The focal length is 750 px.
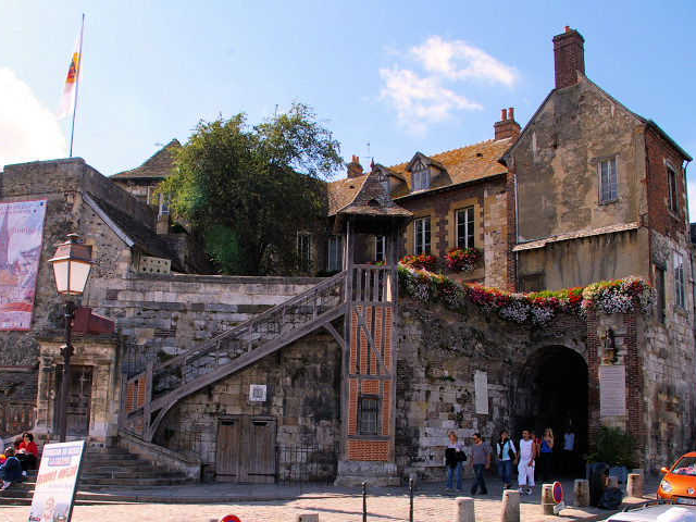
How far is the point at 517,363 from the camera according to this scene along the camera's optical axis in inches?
772

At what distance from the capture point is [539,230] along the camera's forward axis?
21931 millimetres

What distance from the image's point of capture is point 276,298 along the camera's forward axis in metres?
17.8

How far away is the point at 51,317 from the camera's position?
60.8 feet

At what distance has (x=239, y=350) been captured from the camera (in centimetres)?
1666

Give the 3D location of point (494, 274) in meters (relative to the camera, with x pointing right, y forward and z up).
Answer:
(4.50, 22.97, -0.42)

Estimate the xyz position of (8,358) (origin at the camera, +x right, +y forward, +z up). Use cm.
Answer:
(-841, 1842, -241)

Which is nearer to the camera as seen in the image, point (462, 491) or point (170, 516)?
point (170, 516)

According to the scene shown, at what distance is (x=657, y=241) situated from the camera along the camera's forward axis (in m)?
20.2

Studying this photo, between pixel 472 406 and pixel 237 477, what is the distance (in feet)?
18.8

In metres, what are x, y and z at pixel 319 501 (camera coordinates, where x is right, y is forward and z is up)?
(-0.50, 12.82, -4.14)

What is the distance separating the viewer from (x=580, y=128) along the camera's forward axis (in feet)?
71.2

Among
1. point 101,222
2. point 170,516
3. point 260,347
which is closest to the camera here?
point 170,516

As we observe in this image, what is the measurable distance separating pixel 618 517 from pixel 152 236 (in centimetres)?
1749

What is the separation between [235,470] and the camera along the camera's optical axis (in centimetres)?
1596

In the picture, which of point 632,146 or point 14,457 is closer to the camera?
point 14,457

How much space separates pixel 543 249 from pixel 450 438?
7.83 metres

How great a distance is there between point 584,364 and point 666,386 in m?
2.42

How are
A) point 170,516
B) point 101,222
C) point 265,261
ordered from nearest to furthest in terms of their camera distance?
point 170,516
point 101,222
point 265,261

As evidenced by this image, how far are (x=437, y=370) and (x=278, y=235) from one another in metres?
7.60

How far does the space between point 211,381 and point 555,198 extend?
38.6 ft

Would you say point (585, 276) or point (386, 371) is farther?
point (585, 276)

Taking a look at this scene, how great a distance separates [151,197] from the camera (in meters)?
27.3
